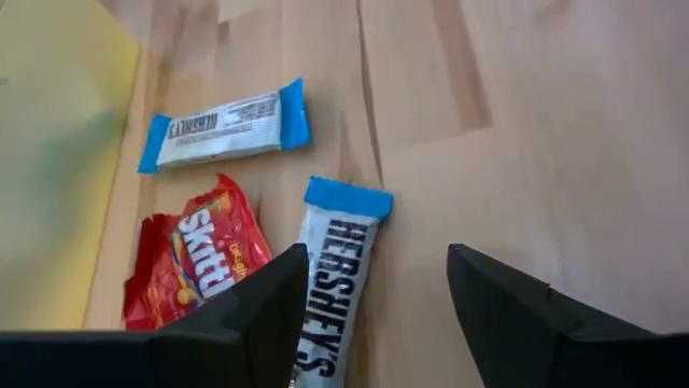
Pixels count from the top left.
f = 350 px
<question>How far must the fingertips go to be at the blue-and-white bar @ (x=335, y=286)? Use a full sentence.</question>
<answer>From the fingertips, the distance to the blue-and-white bar @ (x=335, y=286) comes to 0.019 m.</answer>
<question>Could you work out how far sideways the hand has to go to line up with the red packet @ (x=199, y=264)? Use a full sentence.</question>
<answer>Lining my fingers up with the red packet @ (x=199, y=264) takes a sideways move of 0.070 m to the left.</answer>
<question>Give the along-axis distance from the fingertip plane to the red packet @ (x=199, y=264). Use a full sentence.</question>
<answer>Along the tool axis, the red packet @ (x=199, y=264) sits beyond the tool tip by 0.026 m.</answer>
